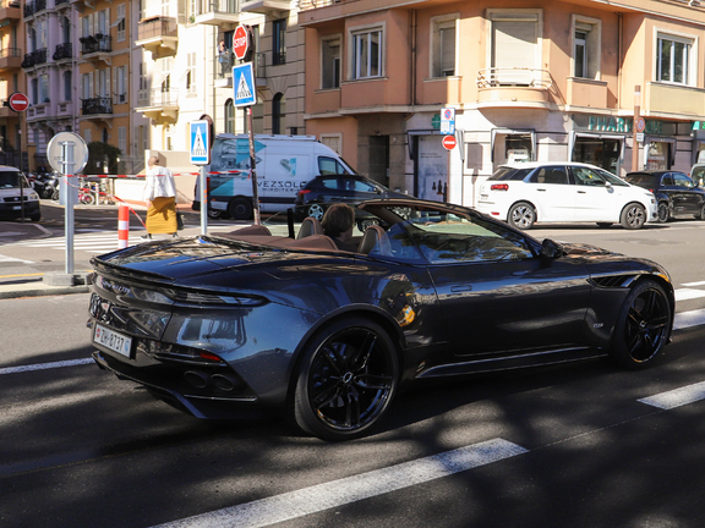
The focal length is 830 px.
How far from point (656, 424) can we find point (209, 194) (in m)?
20.8

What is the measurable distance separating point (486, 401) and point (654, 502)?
169 cm

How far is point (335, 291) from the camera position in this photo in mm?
4376

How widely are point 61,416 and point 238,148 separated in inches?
810

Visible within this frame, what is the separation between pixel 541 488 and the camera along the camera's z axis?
150 inches

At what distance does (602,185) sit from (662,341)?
1601 cm

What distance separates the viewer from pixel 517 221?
20.7 metres

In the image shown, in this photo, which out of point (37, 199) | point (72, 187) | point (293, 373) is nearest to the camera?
point (293, 373)

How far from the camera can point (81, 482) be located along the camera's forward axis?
12.6ft

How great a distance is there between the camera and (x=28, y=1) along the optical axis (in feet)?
188

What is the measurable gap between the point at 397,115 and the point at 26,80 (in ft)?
127

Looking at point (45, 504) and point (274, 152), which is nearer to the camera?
point (45, 504)

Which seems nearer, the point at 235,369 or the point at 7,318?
the point at 235,369

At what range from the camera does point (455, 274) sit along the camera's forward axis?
16.5ft

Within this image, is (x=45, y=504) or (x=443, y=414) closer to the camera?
(x=45, y=504)

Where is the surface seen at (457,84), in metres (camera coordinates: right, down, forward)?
(3.61, -6.18, 28.54)

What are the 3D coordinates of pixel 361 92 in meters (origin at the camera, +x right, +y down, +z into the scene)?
(0.33, -6.20, 29.87)

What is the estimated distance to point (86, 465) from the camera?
407 centimetres

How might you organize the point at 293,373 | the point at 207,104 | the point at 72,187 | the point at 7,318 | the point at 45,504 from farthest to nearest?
1. the point at 207,104
2. the point at 72,187
3. the point at 7,318
4. the point at 293,373
5. the point at 45,504

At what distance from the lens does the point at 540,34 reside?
28.1 metres

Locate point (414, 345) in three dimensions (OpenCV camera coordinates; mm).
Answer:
(353, 464, 4728)

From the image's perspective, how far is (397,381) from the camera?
4682 mm

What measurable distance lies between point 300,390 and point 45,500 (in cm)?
130
